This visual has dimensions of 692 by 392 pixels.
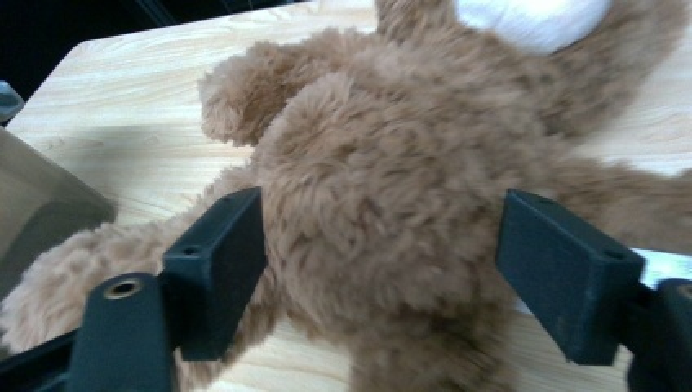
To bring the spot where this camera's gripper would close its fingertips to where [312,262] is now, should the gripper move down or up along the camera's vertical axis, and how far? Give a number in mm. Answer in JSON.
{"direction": "down", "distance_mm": 19}

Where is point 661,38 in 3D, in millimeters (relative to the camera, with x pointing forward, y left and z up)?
(209, -187, 93)

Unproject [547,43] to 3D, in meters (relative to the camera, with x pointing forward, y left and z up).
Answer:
(0.181, -0.104, 0.078)

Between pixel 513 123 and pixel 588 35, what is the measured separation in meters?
0.072

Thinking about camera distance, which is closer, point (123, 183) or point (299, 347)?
point (299, 347)

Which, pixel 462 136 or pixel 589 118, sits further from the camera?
pixel 589 118

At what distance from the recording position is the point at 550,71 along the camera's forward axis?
0.185m

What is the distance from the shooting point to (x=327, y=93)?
171 millimetres

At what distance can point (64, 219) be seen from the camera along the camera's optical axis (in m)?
0.280

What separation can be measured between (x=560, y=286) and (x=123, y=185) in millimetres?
362

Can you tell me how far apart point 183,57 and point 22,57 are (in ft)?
3.942

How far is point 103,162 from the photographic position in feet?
1.190

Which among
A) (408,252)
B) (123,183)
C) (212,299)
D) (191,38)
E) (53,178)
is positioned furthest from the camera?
(191,38)

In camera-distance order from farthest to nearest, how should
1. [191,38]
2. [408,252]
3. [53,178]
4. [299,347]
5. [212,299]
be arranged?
[191,38] → [53,178] → [299,347] → [408,252] → [212,299]

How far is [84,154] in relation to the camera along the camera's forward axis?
1.260ft

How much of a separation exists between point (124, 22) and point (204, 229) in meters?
1.660

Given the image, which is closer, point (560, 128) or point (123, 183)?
point (560, 128)

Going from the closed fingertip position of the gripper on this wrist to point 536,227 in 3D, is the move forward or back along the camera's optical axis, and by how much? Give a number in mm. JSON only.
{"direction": "back", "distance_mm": 25}

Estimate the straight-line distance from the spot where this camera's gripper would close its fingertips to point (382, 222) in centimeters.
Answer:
3.3

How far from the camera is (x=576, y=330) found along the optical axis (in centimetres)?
7.2

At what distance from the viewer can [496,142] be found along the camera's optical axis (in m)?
0.160

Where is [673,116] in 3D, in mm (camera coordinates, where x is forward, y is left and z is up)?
(197, -183, 44)

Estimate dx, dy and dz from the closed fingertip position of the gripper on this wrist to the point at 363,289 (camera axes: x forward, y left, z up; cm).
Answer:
(2.3, 0.2, -3.0)

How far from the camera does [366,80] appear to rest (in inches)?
6.85

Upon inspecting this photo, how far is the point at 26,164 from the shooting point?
0.255m

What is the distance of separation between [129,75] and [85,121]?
77 mm

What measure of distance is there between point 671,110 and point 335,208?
206mm
